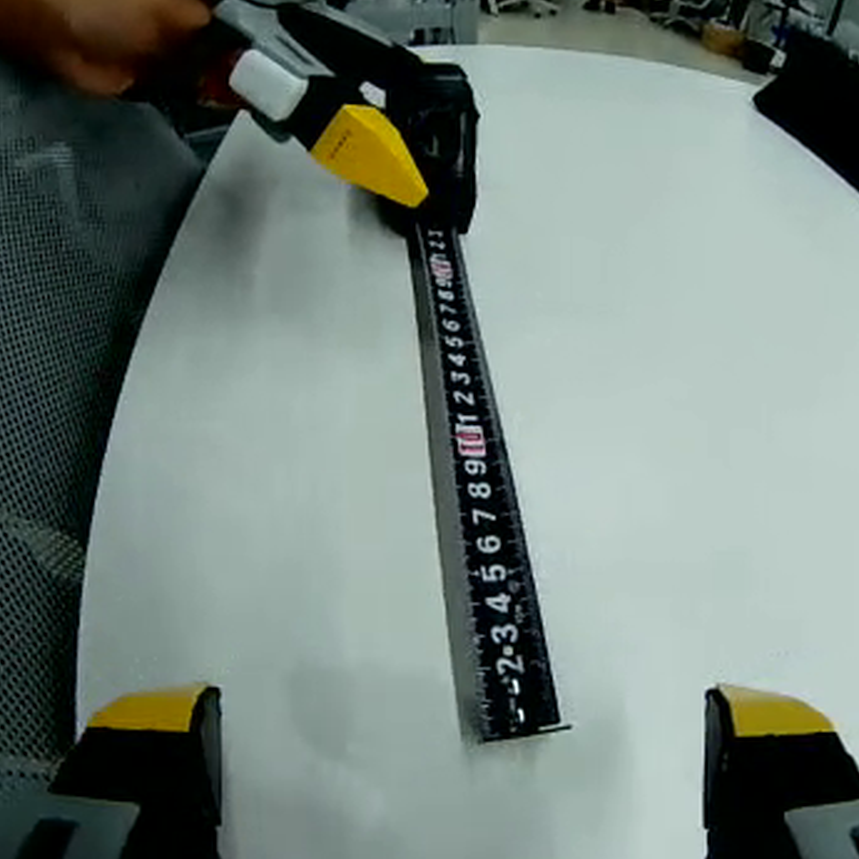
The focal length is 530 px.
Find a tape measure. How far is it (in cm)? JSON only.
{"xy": [489, 583], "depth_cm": 15.8}
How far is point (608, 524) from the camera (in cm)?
18.0
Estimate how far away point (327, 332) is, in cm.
22.6
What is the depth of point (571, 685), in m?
0.150
